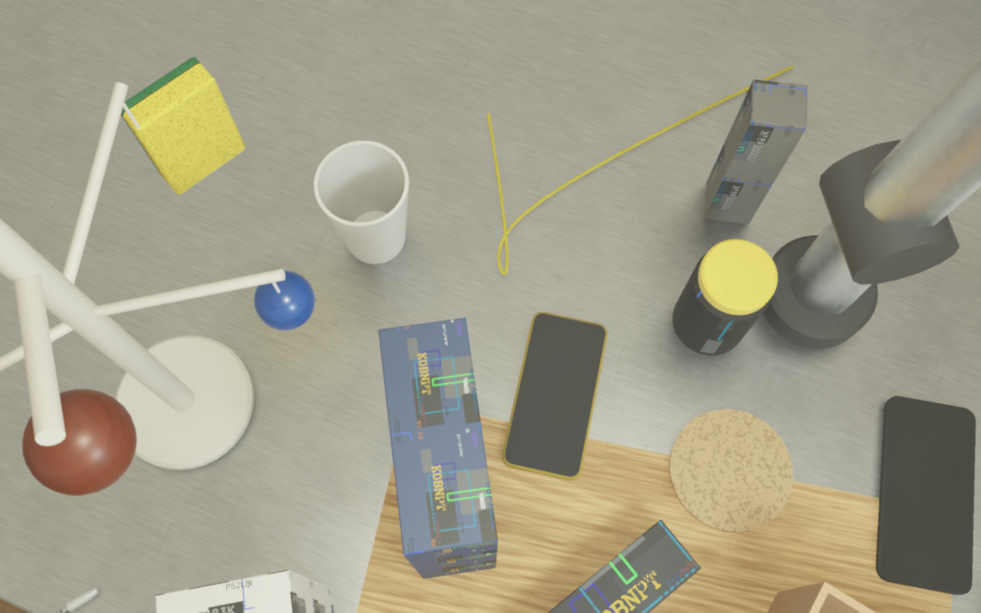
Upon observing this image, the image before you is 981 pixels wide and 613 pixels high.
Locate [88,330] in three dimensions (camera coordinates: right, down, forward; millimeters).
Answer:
(-260, 16, 635)

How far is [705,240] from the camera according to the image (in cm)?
91.0

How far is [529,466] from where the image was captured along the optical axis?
32.65 inches

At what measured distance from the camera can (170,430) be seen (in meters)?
0.835

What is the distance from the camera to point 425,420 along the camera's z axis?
0.647 metres

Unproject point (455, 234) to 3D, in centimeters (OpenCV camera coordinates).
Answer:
(-3.2, -6.6, 91.1)

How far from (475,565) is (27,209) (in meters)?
0.536

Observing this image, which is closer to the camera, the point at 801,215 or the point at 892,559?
the point at 892,559

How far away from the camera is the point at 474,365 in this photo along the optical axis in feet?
2.850

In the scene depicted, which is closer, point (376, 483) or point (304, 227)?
point (376, 483)

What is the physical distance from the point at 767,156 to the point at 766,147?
0.049 ft

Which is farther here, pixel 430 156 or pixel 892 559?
pixel 430 156

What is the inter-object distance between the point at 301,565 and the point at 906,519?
502mm

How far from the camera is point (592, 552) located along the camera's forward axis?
814 mm

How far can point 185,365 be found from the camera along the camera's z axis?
0.854 meters

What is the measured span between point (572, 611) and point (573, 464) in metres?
0.124

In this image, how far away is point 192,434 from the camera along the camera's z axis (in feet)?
2.735
